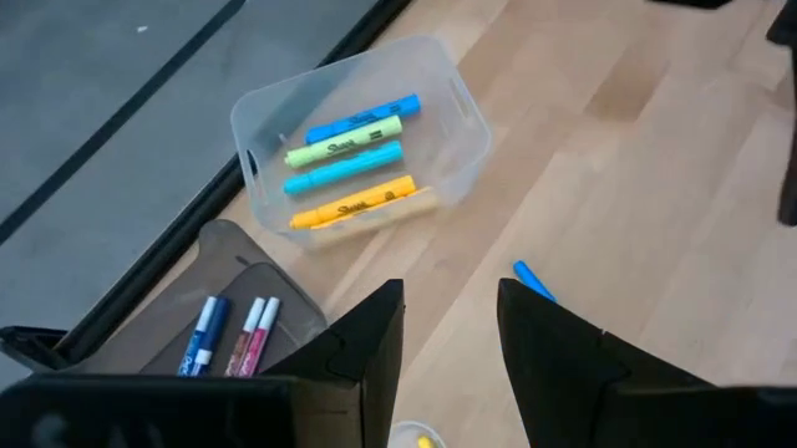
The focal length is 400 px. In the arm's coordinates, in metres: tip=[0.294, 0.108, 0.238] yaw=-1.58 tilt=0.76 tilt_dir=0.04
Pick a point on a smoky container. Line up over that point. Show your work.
Smoky container: at (231, 336)
Going straight down, the gripper lands at: (430, 370)
Error right in the picture ≈ -0.177 m
Error up in the picture ≈ 0.029 m
Picture right, in the arm's axes = (cos(yaw), sin(yaw)) = (cos(-1.58), sin(-1.58)) = (-0.009, -1.000)
Picture up, in the arm's axes = (-sin(yaw), cos(yaw)) = (1.000, -0.009)
Move = error right × picture right + error up × picture up = -0.177 × (-0.009, -1.000) + 0.029 × (1.000, -0.009) = (0.031, 0.177) m
New position = tip + move = (0.294, 0.108) + (0.031, 0.177) = (0.325, 0.285) m
Length of the move = √(0.031² + 0.177²) = 0.180 m
Lined up before moving (within 0.02 m)? 0.180 ≥ 0.02, so no
